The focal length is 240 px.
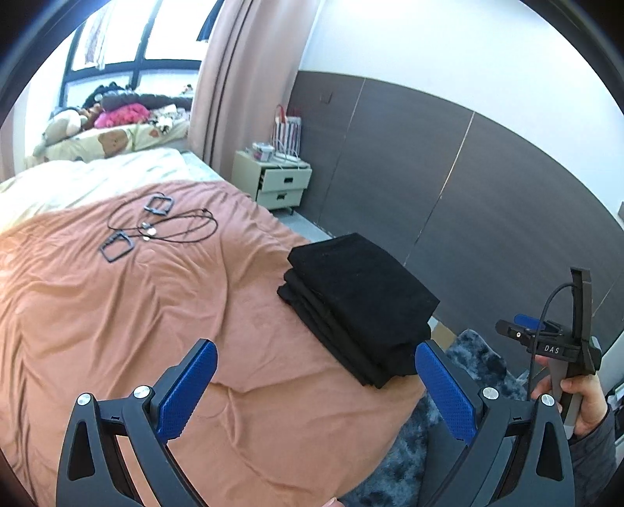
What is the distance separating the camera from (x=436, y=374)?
86 mm

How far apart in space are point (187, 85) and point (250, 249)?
2267mm

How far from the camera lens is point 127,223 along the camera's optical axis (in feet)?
1.884

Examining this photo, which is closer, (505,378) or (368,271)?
(368,271)

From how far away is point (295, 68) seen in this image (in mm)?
1367

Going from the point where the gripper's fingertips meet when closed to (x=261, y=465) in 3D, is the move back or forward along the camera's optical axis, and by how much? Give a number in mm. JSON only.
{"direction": "forward", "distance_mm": 125}

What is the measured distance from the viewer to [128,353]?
1.053 feet

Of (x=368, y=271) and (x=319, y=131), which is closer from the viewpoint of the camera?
(x=368, y=271)

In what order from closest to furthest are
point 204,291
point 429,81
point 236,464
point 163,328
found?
point 236,464 → point 163,328 → point 204,291 → point 429,81

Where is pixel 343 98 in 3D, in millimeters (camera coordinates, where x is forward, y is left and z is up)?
(1274, -194, 1104)

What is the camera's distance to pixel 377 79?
3.537ft

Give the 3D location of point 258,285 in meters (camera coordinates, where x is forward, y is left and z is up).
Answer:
(0.552, 0.127, -0.038)

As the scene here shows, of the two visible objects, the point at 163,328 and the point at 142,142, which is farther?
the point at 142,142

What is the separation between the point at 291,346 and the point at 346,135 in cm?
137.8

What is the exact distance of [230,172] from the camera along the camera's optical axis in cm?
154.5

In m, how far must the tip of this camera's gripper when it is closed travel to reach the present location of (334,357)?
0.350

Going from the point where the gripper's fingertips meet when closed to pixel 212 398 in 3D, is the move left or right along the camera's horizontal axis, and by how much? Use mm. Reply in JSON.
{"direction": "left", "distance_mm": 159}

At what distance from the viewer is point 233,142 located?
4.686 ft

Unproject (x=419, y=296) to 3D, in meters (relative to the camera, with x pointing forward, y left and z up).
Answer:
(0.501, -0.235, -0.062)

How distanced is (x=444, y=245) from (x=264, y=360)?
1.138 m

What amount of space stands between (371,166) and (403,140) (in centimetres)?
26.3

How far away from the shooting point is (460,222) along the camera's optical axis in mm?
1066

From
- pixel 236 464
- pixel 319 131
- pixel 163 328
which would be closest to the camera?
pixel 236 464

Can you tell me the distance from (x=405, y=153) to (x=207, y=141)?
48.22 inches

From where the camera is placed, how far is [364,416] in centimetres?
36.3

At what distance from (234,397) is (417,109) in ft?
4.706

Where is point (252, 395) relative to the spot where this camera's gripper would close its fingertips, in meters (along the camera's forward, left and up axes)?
(0.216, 0.098, -0.170)
